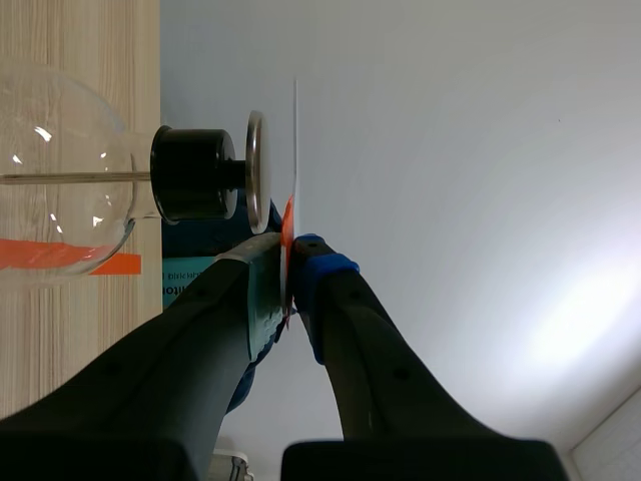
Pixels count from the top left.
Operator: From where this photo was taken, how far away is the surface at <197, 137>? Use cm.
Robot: Around 14.1 cm.
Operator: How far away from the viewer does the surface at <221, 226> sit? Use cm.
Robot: That's 53.0 cm.
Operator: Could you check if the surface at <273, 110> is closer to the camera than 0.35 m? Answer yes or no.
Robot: no
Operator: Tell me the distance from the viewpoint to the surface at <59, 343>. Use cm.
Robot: About 26.2 cm.
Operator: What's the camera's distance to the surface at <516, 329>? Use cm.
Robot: It's roughly 141.6 cm from the lens.
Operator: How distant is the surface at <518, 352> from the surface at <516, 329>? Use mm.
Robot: Close to 164 mm.
